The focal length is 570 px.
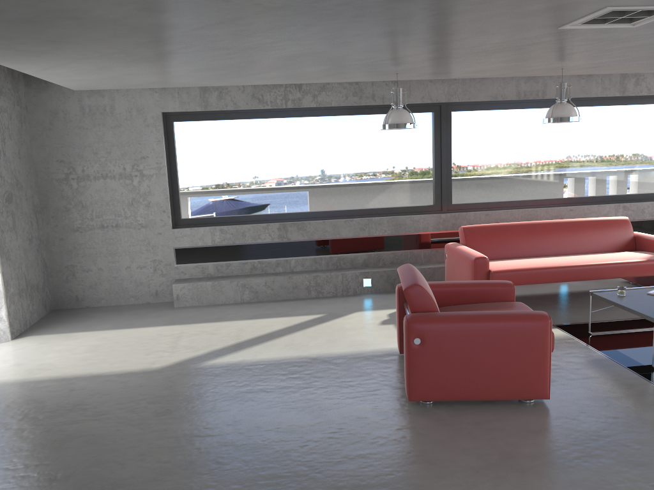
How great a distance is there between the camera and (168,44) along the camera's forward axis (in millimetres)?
3864

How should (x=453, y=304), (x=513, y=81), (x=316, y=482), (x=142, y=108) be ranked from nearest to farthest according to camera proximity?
(x=316, y=482) → (x=453, y=304) → (x=142, y=108) → (x=513, y=81)

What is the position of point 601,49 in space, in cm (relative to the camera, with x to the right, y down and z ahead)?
(236, -168, 486)

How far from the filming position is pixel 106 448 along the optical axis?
12.3ft

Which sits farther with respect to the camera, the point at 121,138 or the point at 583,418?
the point at 121,138

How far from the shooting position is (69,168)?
7125 mm

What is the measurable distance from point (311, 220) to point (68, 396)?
3912 mm

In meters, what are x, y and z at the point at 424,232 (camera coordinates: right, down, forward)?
(1.34, -0.17, 7.78)

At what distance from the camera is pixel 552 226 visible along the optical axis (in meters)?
7.13

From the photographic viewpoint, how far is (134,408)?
4.34 meters

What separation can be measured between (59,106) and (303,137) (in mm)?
3062

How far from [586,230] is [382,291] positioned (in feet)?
8.81

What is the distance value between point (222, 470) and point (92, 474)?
0.80m

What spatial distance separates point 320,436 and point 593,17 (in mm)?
3243

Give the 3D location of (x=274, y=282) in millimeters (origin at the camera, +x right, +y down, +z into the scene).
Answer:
(-681, 483, 7324)

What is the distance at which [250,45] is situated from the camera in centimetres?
401

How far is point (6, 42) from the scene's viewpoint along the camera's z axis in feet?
11.7

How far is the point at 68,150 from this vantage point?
7092mm

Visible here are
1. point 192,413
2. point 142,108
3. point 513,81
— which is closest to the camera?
point 192,413

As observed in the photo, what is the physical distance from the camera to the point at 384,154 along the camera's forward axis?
7698mm

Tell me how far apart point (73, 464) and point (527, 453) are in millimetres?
2825

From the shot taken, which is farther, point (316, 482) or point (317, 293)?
point (317, 293)

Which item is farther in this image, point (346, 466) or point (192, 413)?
point (192, 413)
